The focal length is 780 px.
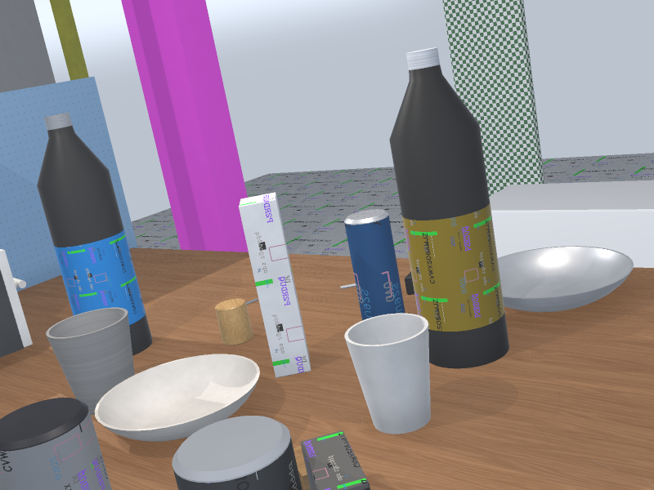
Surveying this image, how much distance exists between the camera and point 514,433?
63.9 centimetres

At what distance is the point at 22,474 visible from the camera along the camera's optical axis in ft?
1.771

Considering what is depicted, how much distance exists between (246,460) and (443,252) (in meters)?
0.354

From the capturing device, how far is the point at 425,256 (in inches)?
29.83

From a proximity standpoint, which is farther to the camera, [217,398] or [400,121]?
[217,398]

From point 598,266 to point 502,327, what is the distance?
224mm

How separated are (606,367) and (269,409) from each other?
32.4 cm

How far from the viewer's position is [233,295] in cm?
116.7

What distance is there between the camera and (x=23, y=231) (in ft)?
4.757

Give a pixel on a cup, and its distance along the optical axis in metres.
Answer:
[393,370], 0.649 metres

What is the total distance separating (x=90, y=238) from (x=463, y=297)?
18.27 inches

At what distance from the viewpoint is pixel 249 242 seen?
801 millimetres

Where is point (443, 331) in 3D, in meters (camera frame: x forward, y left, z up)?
(0.773, -0.116, -0.086)

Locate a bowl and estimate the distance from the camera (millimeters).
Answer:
(178, 397), 823 millimeters

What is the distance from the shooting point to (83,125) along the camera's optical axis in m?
1.542

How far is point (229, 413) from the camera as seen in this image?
72.5 cm

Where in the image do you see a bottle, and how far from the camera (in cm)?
(448, 220), 73.7 cm

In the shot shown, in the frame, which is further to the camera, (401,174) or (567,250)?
(567,250)

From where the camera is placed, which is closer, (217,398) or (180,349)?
(217,398)

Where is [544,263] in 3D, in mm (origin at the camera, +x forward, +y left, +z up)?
(983, -274, -23)
